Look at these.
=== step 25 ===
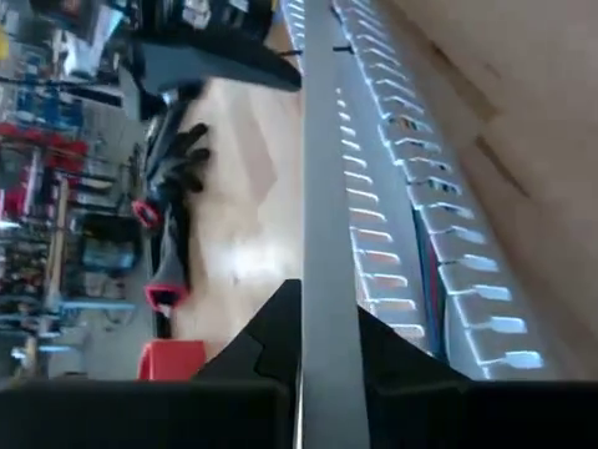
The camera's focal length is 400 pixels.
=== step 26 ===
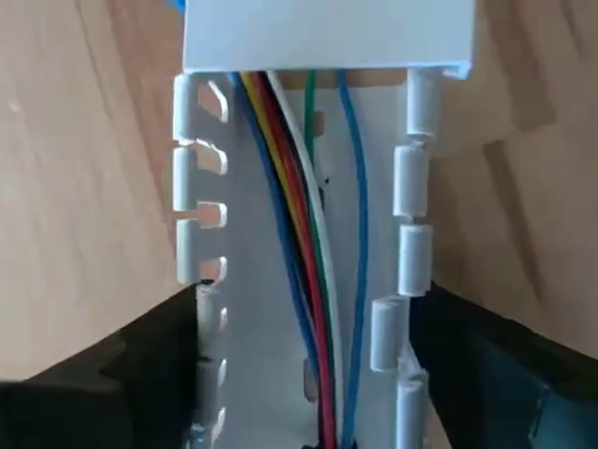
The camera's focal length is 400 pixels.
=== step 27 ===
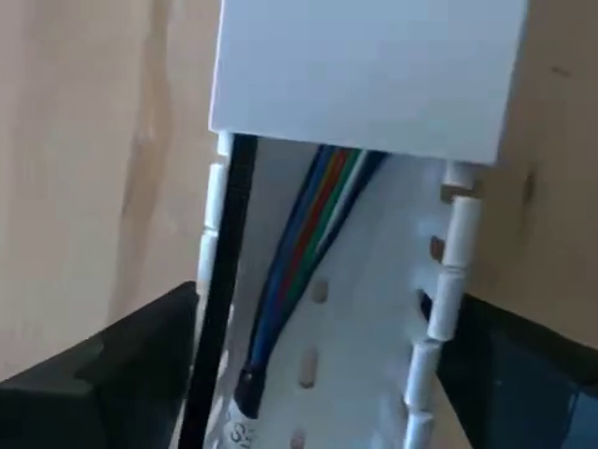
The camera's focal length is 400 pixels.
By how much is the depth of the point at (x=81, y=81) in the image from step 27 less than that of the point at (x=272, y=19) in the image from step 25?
1.1 ft
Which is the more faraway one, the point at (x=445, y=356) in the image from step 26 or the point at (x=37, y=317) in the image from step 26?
The point at (x=37, y=317) in the image from step 26
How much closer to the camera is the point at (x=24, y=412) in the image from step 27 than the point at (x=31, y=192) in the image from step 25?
11.0 ft
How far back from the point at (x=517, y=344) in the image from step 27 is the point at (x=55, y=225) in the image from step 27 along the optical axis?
0.2 ft
